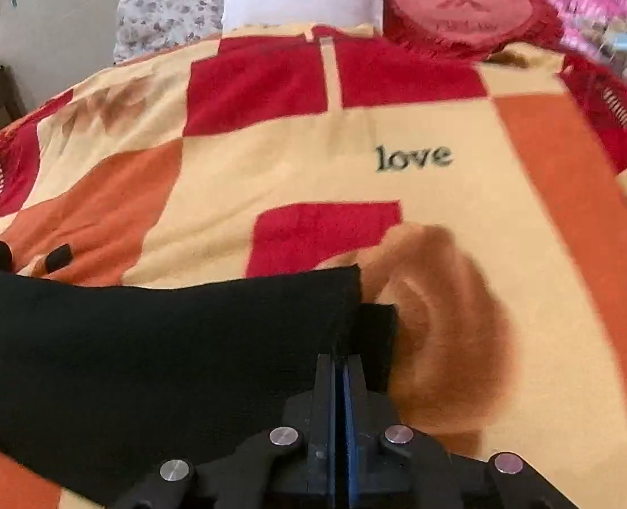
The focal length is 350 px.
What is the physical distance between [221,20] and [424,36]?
507 mm

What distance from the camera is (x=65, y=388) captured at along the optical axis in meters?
0.136

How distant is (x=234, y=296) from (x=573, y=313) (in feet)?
0.528

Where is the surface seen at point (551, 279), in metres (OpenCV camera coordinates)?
(0.123, 0.011, 0.151)

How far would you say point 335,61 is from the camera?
273 millimetres

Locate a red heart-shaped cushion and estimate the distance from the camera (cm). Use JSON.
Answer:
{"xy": [464, 8], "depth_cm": 57.3}

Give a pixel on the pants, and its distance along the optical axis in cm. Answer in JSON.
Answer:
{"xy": [129, 351], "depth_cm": 14.1}

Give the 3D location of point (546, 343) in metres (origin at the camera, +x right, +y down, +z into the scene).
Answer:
(0.106, 0.039, 0.131)

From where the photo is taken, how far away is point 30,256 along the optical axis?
0.786ft

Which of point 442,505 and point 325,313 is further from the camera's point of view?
point 325,313

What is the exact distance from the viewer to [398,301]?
0.540ft

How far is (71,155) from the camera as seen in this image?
0.322m

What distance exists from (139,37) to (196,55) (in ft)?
2.111

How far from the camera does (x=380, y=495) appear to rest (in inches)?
2.31

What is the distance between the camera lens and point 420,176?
0.226 meters

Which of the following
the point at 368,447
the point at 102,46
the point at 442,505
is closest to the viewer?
the point at 442,505

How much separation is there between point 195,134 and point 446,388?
26.9cm

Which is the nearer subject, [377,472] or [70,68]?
[377,472]

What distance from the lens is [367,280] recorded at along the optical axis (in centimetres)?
17.6
